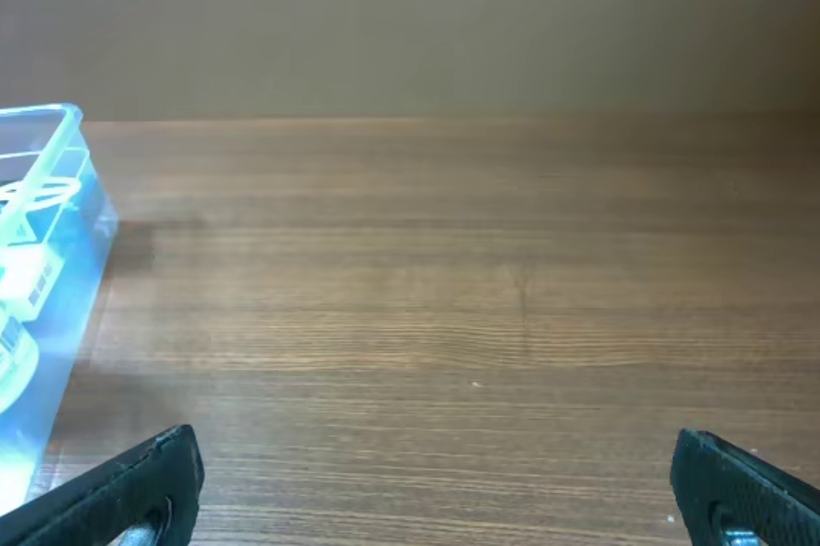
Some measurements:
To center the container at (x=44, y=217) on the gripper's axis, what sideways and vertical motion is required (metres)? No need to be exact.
left: 0.28 m and down: 0.03 m
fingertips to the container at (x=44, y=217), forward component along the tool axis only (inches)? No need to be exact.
10 in
